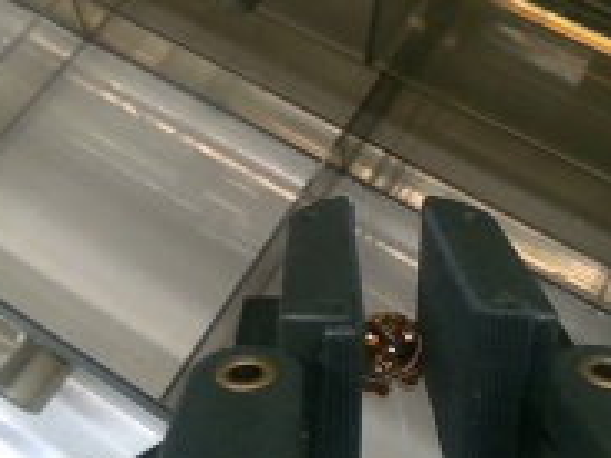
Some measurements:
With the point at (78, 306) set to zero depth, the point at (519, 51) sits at -0.036 meters.
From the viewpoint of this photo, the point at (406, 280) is 0.147 meters away.
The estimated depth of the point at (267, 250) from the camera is 0.151 meters.
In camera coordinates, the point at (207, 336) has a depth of 0.144 meters.
